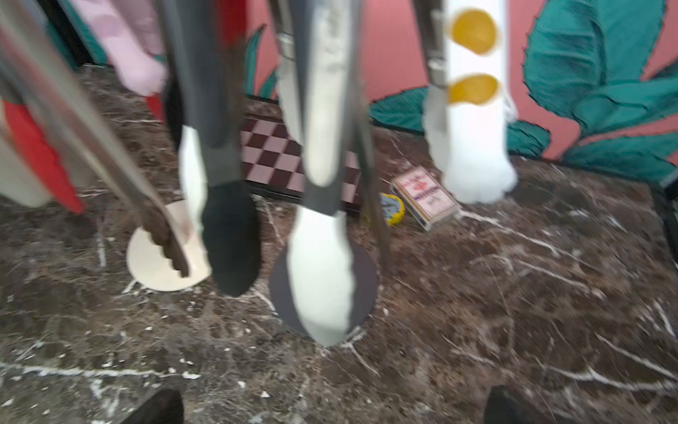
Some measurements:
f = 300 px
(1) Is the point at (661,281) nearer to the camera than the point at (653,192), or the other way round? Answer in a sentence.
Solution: Comparing the point at (653,192) with the point at (661,281), the nearer to the camera is the point at (661,281).
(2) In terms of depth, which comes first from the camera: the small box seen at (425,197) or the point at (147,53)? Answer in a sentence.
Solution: In the comparison between the small box seen at (425,197) and the point at (147,53), the closer to the camera is the point at (147,53).
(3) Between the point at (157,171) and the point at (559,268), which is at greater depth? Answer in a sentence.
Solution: Given the point at (157,171) and the point at (559,268), the farther one from the lens is the point at (157,171).
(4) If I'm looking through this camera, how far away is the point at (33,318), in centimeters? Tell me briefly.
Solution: The point at (33,318) appears at a camera distance of 35.1cm.
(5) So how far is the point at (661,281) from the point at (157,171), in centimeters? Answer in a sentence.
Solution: Measured in 3D, the distance from the point at (661,281) to the point at (157,171) is 75.0cm.
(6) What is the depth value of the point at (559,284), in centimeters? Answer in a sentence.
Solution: The point at (559,284) has a depth from the camera of 40.7cm.
